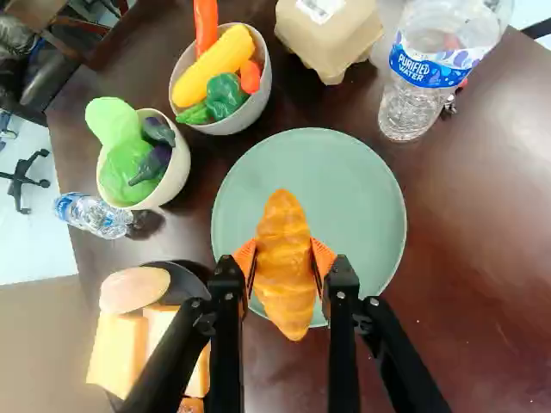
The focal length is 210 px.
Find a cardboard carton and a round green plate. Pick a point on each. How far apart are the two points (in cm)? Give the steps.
Cardboard carton: at (331, 39), depth ≈ 24.3 cm
Round green plate: at (344, 184), depth ≈ 26.4 cm
Offset in the image plane ≈ 17.2 cm
Depth offset = 26.4 - 24.3 = 2.1 cm
Straight-line distance = √(offset in the image plane² + depth offset²) = √(17.2² + 2.1²) = 17.3 cm
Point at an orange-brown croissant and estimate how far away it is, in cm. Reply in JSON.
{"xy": [284, 285], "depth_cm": 16.9}
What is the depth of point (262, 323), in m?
0.273
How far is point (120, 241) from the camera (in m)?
0.385
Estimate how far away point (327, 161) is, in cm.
27.4
